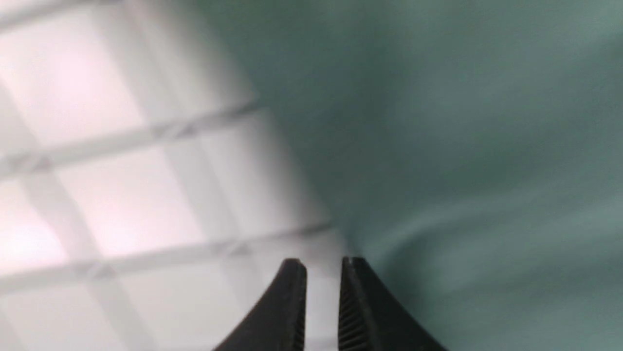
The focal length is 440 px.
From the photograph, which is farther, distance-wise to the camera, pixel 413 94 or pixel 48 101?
pixel 48 101

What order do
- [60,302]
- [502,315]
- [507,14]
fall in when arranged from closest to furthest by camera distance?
1. [507,14]
2. [502,315]
3. [60,302]

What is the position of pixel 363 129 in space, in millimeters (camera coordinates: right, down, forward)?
(13, -13, 114)

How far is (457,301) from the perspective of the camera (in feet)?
0.420

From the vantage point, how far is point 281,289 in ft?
0.314

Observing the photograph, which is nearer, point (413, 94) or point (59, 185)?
point (413, 94)

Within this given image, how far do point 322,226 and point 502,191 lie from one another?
0.049 m

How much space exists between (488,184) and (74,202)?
12.6cm

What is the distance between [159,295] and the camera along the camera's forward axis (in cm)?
15.1

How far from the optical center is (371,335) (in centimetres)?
7.8

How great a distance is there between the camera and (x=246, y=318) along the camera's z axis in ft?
0.279

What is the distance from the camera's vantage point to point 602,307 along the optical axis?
126mm

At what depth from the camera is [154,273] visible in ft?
0.487

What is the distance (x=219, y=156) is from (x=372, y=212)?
0.156ft

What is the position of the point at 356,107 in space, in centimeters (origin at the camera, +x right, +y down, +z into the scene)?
(1.1, -1.9, 11.2)

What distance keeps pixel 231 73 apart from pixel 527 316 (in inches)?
4.26

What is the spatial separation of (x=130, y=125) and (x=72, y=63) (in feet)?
0.075

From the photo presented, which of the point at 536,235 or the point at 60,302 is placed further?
the point at 60,302

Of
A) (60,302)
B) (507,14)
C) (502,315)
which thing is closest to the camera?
(507,14)

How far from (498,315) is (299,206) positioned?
0.217 ft

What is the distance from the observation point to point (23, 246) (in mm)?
152

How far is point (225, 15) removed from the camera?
116mm

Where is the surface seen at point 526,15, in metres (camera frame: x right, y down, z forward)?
(0.049, -0.039, 0.103)
